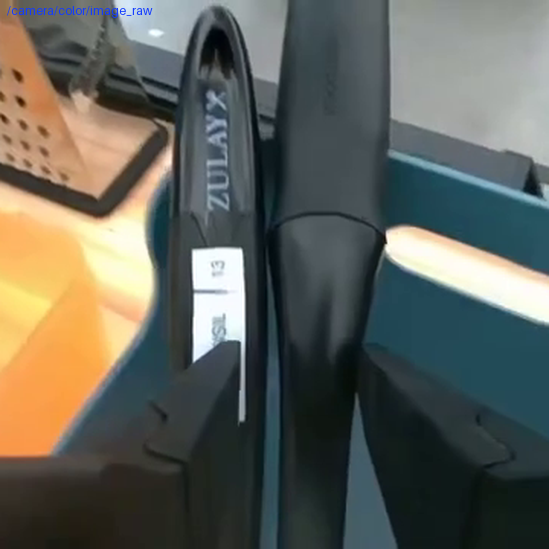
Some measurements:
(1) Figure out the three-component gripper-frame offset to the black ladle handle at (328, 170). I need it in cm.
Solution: Right 0.5 centimeters, up 3.9 centimeters, forward 2.0 centimeters
